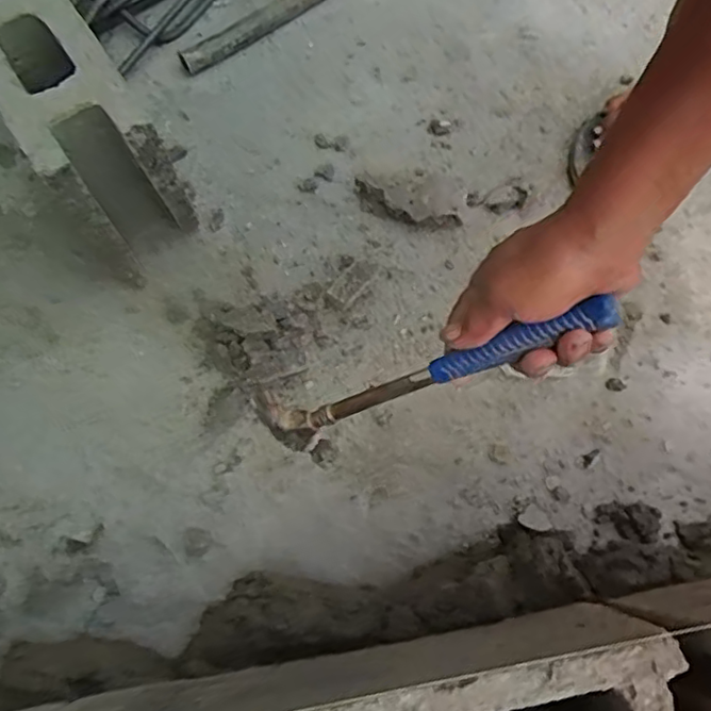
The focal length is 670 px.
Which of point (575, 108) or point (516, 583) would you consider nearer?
point (516, 583)

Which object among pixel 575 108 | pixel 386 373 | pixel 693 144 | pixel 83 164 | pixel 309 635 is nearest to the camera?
pixel 693 144

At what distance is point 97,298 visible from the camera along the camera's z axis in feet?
2.28

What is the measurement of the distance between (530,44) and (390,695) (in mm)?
732

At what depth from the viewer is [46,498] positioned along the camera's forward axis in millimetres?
640

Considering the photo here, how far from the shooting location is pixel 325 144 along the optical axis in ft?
2.45

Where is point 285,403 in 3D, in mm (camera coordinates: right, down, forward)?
(-68, 47, 662)

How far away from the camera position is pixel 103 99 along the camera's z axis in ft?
1.70

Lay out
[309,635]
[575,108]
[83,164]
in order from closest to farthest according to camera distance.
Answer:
[309,635], [83,164], [575,108]

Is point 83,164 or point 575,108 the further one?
point 575,108

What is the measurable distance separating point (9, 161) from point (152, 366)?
306 millimetres

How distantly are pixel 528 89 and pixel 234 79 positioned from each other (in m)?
0.35

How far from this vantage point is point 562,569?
1.742 ft

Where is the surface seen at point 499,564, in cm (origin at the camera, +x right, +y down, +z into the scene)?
(11.6, 16.8, 54.1)

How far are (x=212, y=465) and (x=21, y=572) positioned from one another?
187 millimetres

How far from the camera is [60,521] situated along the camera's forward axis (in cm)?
63.1

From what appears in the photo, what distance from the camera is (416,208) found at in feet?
2.28

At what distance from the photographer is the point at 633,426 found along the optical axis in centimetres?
64.3

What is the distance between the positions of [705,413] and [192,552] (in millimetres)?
506

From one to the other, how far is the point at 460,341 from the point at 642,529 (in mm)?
306

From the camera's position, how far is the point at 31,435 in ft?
2.17

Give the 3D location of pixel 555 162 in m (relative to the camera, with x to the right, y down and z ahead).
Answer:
(0.224, -0.217, 0.731)

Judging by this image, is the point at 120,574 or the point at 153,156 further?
the point at 120,574
